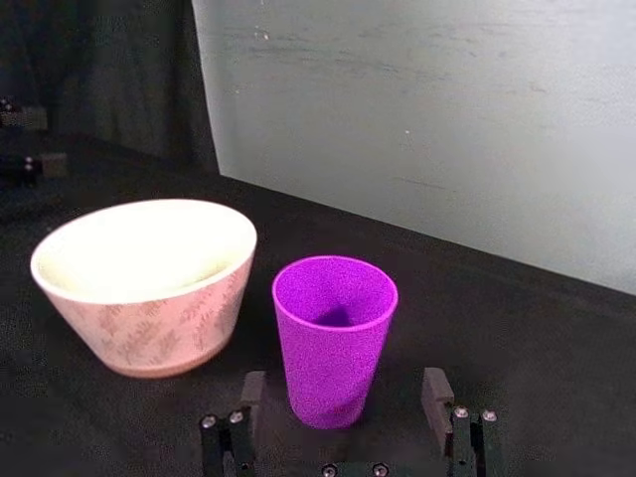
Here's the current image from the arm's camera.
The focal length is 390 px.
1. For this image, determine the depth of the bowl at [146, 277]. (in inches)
about 12.1 in
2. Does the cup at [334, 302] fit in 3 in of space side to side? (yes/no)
yes
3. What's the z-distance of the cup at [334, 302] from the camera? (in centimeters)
about 23.5 cm
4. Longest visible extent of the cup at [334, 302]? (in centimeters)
about 9.9 cm
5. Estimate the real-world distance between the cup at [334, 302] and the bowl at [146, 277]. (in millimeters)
about 161 mm
